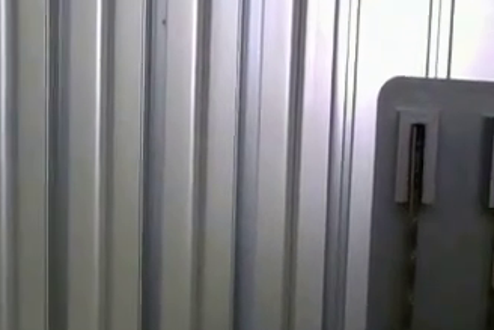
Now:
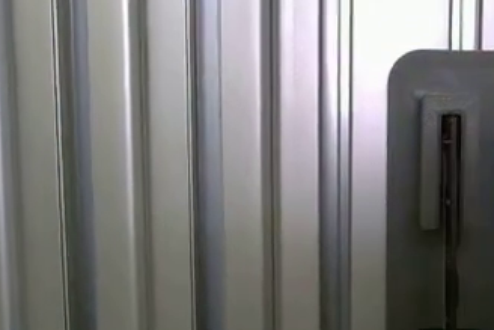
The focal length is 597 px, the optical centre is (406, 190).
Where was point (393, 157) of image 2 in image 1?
[380, 150]
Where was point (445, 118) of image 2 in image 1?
[414, 126]
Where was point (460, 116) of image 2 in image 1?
[424, 126]
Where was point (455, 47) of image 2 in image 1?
[429, 74]
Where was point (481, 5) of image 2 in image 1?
[449, 45]
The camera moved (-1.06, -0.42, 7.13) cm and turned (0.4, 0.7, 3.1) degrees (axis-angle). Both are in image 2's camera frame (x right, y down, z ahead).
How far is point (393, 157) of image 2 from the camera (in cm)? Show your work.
Match in image 1: (380, 150)
Lens distortion: small
With the camera's turn undone = (380, 150) rotated by (-0.4, -0.7, -3.1) degrees = (371, 156)
Disparity in x = 371 - 393 = -22 px
Pixels from centre = 371 - 406 = -35 px
Depth = (focal length * move right - pixels from centre * move ahead) / disparity = (597 * (-1.06) - (-35) * 7.13) / (-22) = (-632.82 - (-249.55)) / (-22) = -383.27 / (-22) = 17.4 cm
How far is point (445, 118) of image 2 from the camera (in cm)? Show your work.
Match in image 1: (414, 126)
Lens distortion: small
With the camera's turn undone = (414, 126) rotated by (-0.4, -0.7, -3.1) degrees = (403, 130)
Disparity in x = 403 - 445 = -42 px
Pixels from centre = 403 - 406 = -3 px
Depth = (focal length * move right - pixels from centre * move ahead) / disparity = (597 * (-1.06) - (-3) * 7.13) / (-42) = (-632.82 - (-21.39)) / (-42) = -611.43 / (-42) = 14.6 cm
